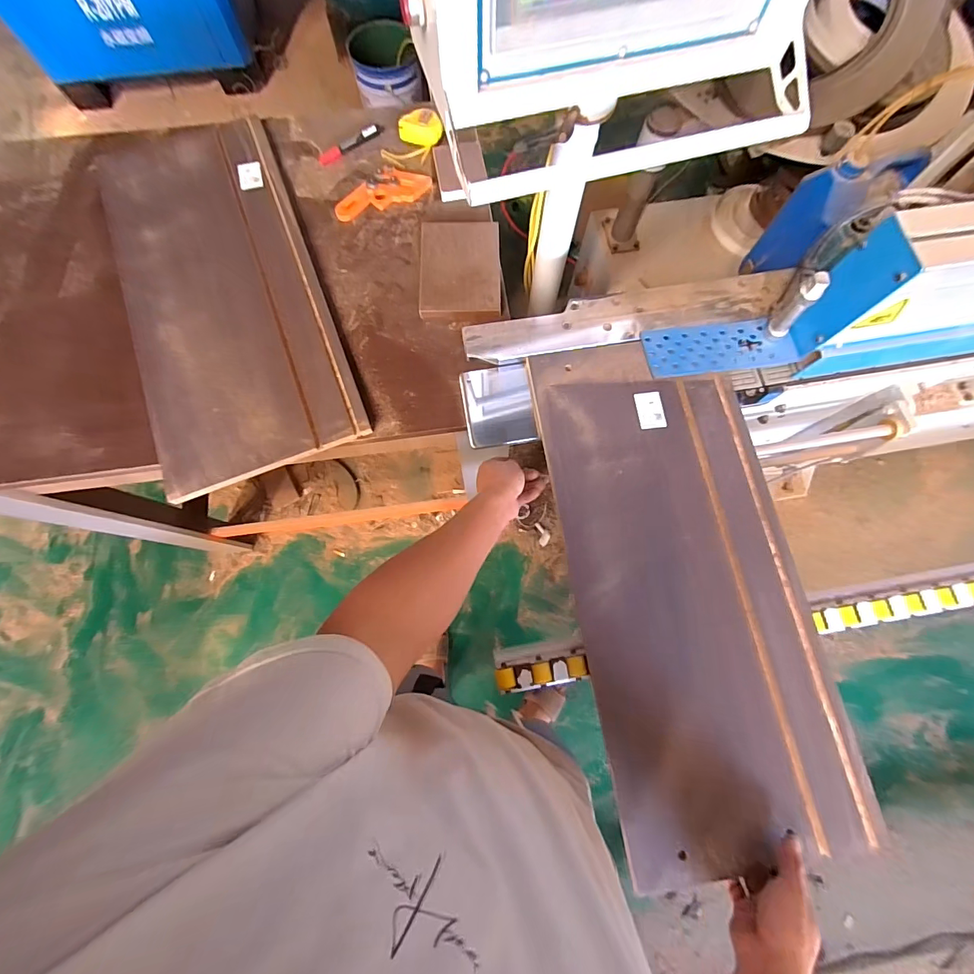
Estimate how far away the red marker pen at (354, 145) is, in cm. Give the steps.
Opposite edges: (319, 163), (381, 125)
Real span parallel to the image plane ≈ 14.4 cm
Span in pixels = √((381 − 319)² + (163 − 125)²) = 73 px
Focal length ≈ 420 px
Depth = focal length × real span ÷ span in pixels = 420 × 14.4 ÷ 73 = 82.8 cm
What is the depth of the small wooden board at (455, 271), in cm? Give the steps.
Opposite edges: (460, 221), (460, 321)
Real span parallel to the image plane ≈ 17.9 cm
Span in pixels = 321 − 221 = 100 px
Depth = focal length × real span ÷ span in pixels = 420 × 17.9 ÷ 100 = 75.2 cm
